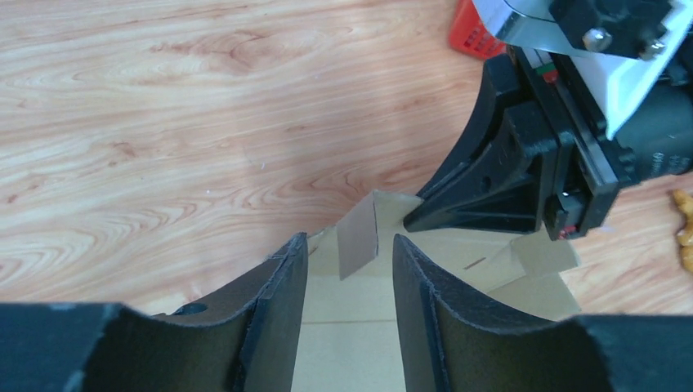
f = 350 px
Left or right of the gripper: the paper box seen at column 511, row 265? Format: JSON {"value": "right"}
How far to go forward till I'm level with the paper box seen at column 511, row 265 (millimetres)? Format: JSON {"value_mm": 73}
